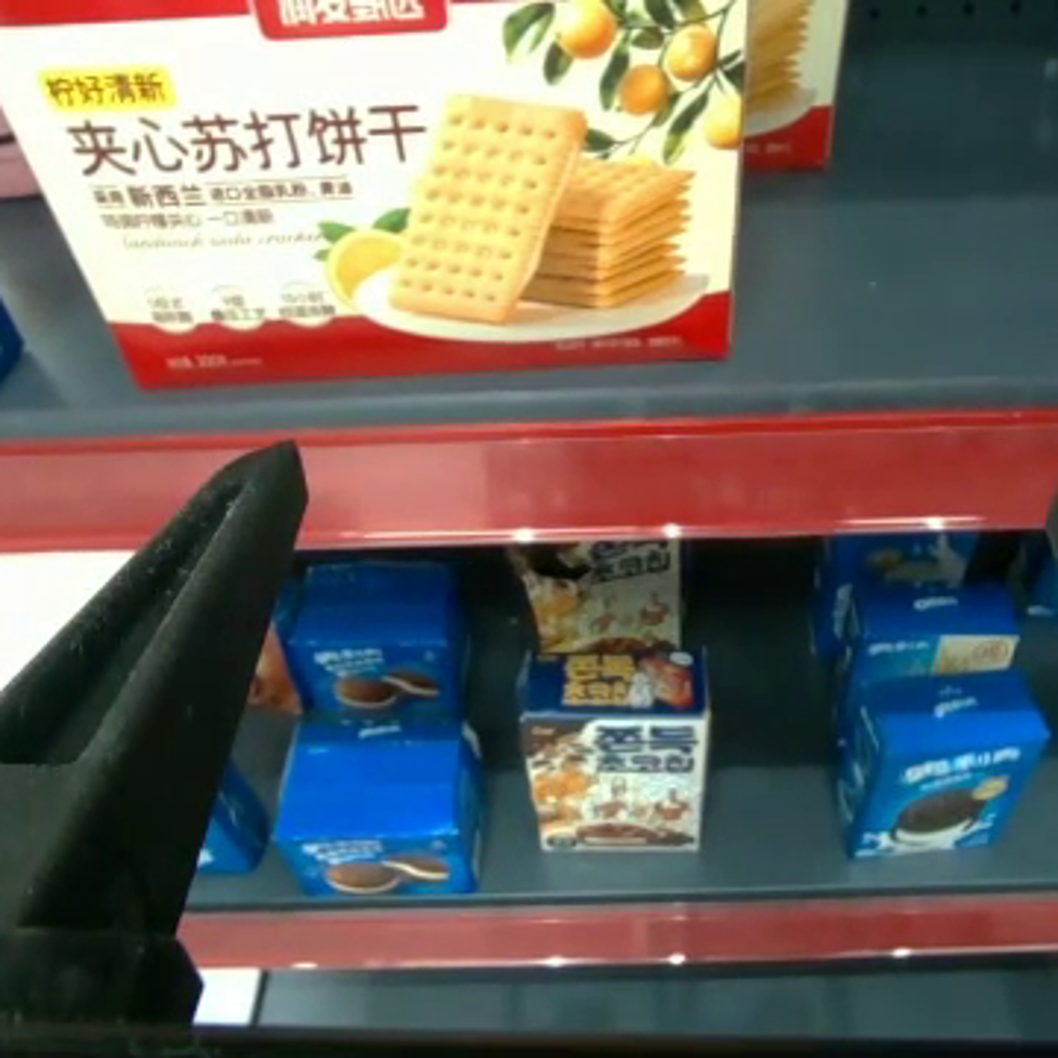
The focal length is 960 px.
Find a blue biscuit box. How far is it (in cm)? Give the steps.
Pixel: (380, 789)
Edge pixels: (376, 724), (376, 894)
Span in the image = 894 - 724 = 170 px
True span: about 11.4 cm
Distance from the camera = focal length * true span / span in the image = 960 * 11.4 / 170 = 64.4 cm
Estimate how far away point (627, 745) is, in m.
0.578
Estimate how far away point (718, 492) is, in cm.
31.9
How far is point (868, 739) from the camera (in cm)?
61.2
